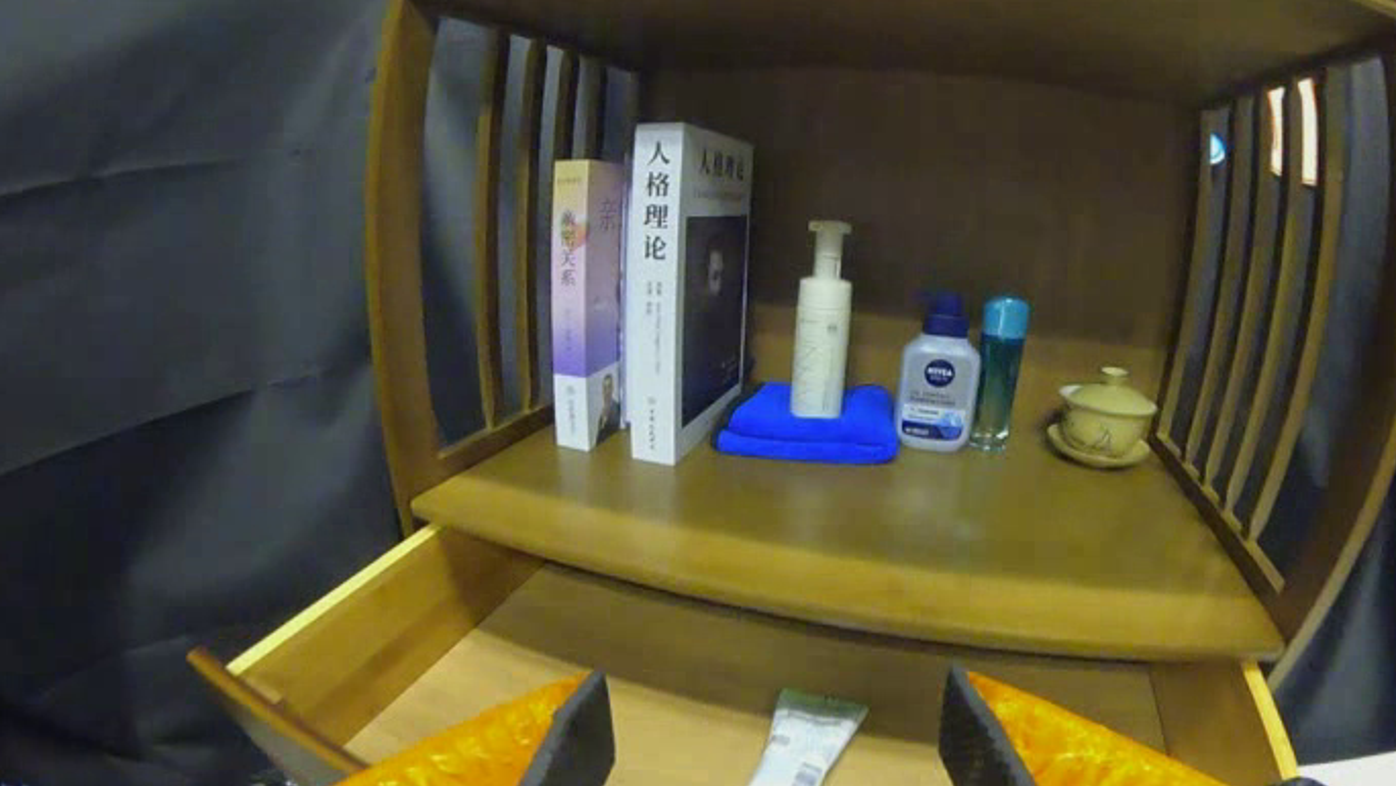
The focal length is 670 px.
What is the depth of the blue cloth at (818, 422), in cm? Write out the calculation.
True span ≈ 12.5 cm
Opposite edges: (730, 419), (895, 426)
Apparent span = √((895 - 730)² + (426 - 419)²) = 165 px
Depth = focal length · true span / apparent span = 670 · 12.5 / 165 = 50.8 cm
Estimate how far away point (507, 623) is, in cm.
43.3
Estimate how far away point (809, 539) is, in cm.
38.5
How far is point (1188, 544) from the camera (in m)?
0.38
